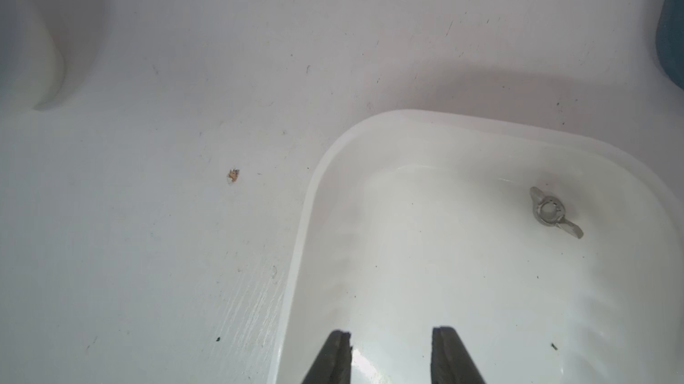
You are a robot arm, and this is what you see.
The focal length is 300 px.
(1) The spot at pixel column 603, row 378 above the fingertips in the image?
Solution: no
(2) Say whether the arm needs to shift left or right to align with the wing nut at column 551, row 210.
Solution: right
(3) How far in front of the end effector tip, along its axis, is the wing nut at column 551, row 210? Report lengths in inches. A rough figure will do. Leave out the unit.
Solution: 3
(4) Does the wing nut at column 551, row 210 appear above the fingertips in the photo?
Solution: yes
